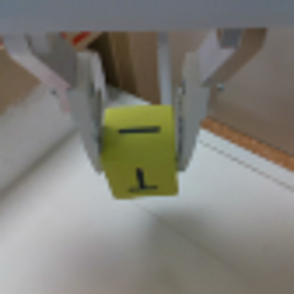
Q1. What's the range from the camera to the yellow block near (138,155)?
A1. 0.21 metres, roughly.

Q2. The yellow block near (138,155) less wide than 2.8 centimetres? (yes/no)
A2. no

